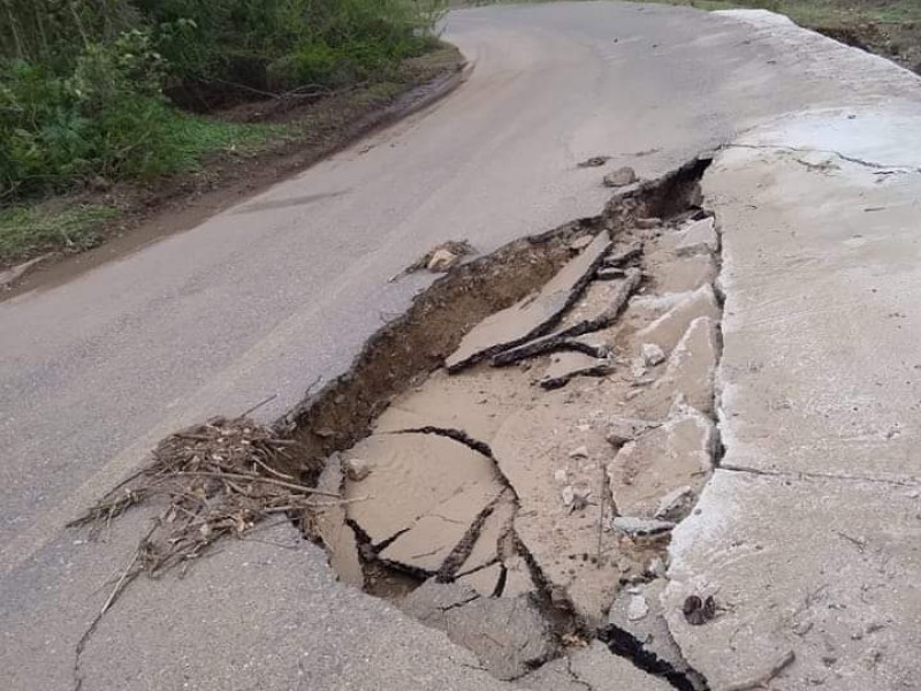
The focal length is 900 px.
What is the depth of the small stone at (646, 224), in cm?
642.6
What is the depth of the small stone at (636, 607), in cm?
281.5
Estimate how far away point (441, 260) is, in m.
6.031
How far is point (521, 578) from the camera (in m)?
3.277
